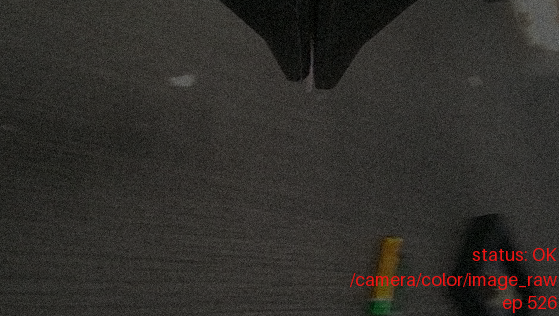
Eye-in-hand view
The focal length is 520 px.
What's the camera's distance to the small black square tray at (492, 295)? about 31.6 centimetres
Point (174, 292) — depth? about 18.4 centimetres
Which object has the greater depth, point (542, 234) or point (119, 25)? point (542, 234)
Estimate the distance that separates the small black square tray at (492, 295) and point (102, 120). about 25.6 centimetres
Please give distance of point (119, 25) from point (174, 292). about 9.9 centimetres
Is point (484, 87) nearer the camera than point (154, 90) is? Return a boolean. false
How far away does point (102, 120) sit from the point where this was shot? about 17.9 centimetres
